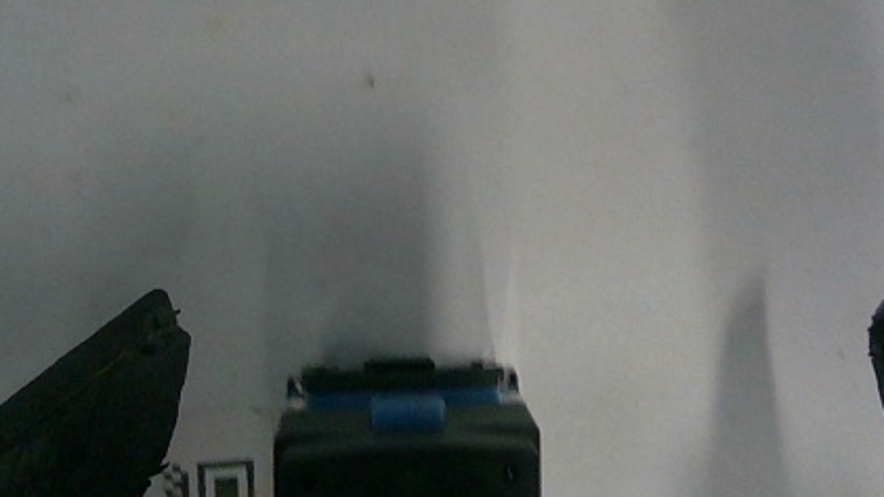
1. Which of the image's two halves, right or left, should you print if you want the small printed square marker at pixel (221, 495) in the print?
left
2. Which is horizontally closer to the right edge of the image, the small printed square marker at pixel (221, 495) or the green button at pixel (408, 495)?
the green button
